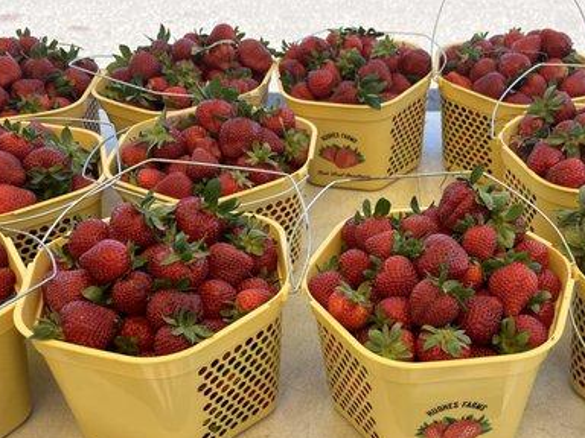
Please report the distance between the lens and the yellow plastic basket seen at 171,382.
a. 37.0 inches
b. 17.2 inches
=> a.
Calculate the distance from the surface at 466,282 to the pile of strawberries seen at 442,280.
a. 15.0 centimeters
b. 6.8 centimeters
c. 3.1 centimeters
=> c.
